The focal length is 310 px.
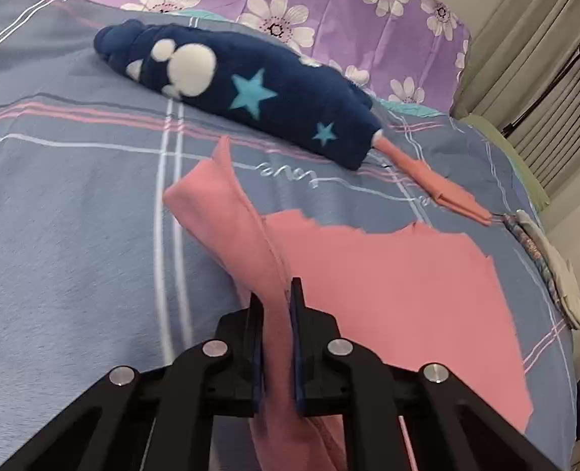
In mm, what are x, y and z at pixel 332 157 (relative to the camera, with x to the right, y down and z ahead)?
(50, -89, 351)

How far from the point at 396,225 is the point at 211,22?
52.2cm

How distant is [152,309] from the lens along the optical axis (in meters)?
0.163

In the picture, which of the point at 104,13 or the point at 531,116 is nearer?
the point at 104,13

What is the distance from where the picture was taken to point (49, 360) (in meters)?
0.112

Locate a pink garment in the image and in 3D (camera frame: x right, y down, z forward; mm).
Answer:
(404,285), at (103, 46, 267)

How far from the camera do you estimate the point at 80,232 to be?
16.2 centimetres

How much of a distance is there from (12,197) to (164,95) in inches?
9.32

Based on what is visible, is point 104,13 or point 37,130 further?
point 104,13

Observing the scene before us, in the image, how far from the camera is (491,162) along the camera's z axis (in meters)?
0.813

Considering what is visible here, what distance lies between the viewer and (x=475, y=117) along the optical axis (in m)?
1.182

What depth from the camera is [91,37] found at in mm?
329

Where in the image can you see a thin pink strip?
(439,179)

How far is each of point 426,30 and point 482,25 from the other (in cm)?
65.7

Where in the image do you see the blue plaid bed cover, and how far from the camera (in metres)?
(31, 234), 0.142 metres

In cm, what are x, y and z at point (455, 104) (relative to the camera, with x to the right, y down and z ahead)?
(83.4, -63.2, 129.1)

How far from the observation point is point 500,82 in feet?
3.771

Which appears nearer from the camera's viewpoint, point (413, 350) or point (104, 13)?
point (413, 350)

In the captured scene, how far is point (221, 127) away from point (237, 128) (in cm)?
2.1

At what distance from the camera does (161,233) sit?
0.650 ft
